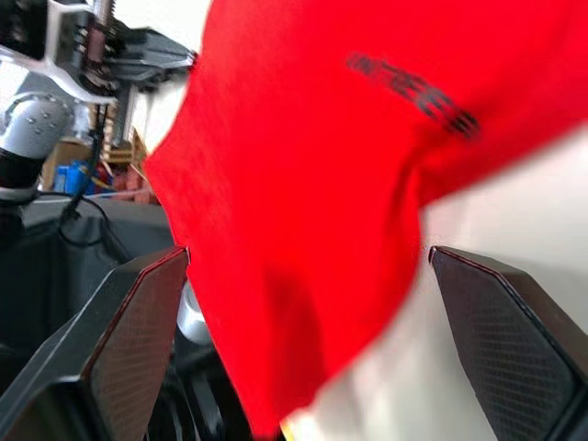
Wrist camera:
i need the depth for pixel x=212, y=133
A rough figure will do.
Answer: 21 centimetres
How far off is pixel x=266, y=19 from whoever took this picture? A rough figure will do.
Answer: 17 centimetres
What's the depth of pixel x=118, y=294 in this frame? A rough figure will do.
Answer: 7 centimetres
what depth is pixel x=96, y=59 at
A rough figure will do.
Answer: 24 centimetres
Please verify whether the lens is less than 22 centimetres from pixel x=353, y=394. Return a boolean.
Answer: true
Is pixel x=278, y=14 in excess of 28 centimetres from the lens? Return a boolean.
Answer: false
